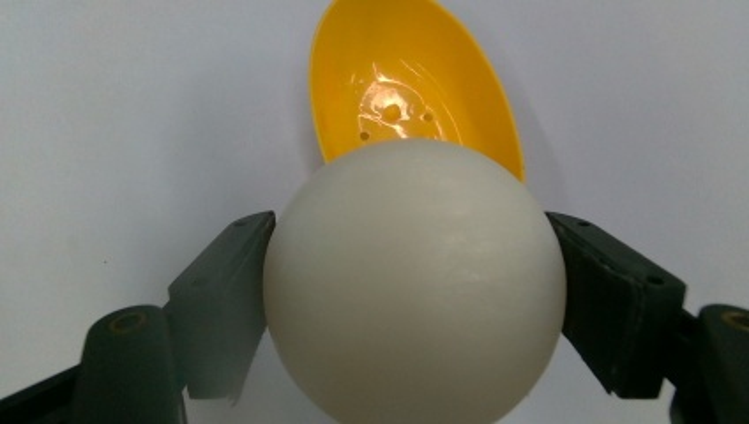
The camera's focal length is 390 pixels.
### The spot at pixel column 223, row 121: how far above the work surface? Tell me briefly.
Its height is 0.0 inches.

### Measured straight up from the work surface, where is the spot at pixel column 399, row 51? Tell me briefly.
Its height is 1.4 inches.

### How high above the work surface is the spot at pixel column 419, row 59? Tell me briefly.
It's 1.4 inches up.

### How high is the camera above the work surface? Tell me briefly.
The camera is at 7.9 inches.

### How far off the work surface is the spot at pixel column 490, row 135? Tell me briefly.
Its height is 1.3 inches.

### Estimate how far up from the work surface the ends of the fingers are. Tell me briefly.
I'd estimate 3.5 inches.

